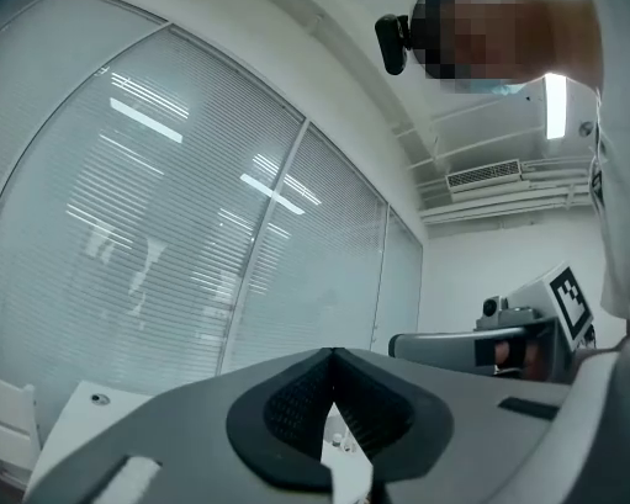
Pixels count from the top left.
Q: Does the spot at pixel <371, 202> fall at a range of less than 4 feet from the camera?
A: No.
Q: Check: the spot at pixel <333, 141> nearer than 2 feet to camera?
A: No.
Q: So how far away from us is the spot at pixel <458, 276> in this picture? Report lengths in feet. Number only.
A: 6.4
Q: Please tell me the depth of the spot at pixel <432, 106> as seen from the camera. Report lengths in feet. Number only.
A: 5.1
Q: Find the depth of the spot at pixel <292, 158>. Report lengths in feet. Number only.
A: 3.4
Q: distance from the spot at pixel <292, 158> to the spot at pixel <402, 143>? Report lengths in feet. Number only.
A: 6.3
